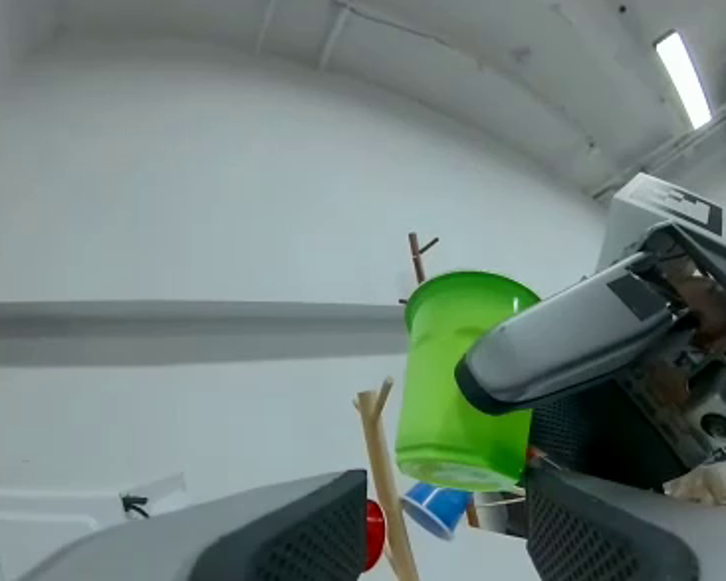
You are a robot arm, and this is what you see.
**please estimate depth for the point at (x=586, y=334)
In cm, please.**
7.3 cm

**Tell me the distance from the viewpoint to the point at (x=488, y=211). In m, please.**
1.747 m

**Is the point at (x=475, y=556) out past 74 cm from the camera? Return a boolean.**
false

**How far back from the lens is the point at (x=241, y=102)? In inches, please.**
55.0 in

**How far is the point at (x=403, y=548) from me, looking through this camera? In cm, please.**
23.0 cm

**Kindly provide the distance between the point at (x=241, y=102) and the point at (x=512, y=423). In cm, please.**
176.7 cm

